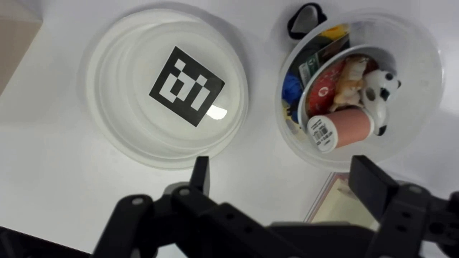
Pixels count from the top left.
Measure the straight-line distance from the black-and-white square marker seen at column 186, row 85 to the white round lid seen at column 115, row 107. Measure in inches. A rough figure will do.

3

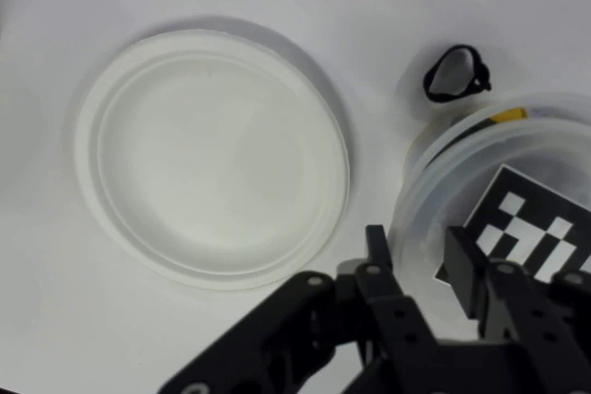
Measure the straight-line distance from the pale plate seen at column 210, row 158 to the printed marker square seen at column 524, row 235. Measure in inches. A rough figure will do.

7

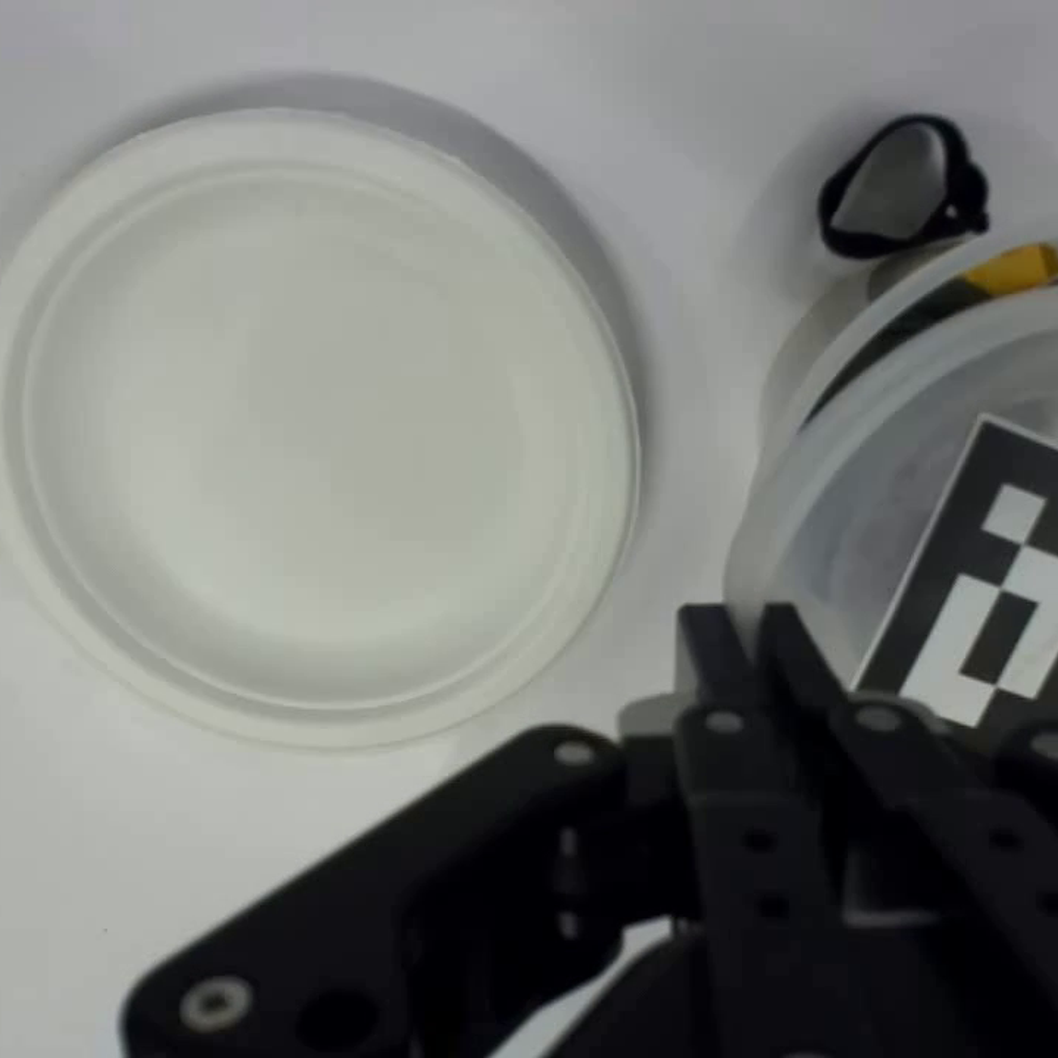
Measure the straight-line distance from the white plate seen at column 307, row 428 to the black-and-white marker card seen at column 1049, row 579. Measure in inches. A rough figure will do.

6

